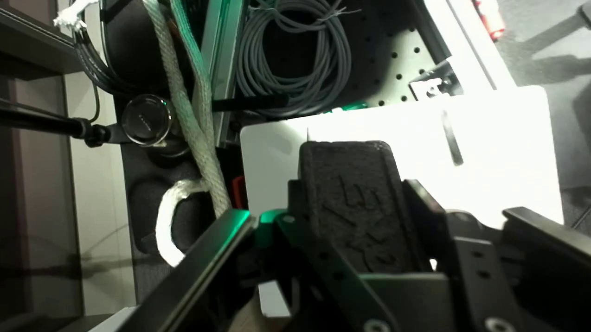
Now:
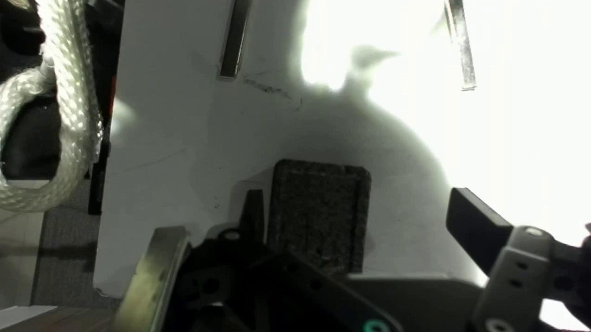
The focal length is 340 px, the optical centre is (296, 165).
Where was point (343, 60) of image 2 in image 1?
hidden
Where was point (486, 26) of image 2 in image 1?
[464, 120]
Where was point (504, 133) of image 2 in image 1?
[483, 187]
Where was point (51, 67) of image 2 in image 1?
[201, 187]
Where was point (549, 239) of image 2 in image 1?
on the gripper
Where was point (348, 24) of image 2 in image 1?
[377, 133]
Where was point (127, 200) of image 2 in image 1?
hidden
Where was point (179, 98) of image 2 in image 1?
[284, 196]
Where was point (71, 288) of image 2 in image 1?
hidden
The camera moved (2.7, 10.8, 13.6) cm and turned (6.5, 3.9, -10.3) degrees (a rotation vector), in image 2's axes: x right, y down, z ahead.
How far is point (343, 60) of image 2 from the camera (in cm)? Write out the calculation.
Same point in image 1: hidden, so can't triangulate
Depth by eye ≈ 21.0 cm
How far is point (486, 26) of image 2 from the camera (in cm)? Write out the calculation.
Same point in image 1: (464, 120)
Lens distortion: small
Without the rotation = (464, 120) rotated by (-6.5, -3.9, 10.3) degrees = (437, 187)
Parallax in y = 187 - 26 = 161 px
Pixels from centre = 187 - 165 = 22 px
Depth = (focal length * move down - pixels from centre * move ahead) / parallax = (340 * 10.8 - 22 * 13.6) / 161 = (3672 - 299.2) / 161 = 3372.8 / 161 = 20.9 cm
